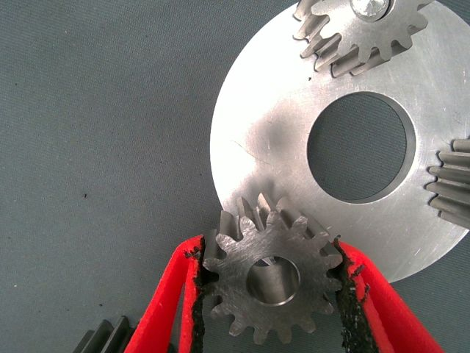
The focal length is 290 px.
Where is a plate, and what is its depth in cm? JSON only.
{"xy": [272, 154], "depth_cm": 12.9}
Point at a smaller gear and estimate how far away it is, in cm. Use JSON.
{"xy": [272, 282], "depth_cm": 8.9}
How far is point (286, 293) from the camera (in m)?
0.085
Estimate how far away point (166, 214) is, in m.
0.140
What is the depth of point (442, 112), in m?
0.129
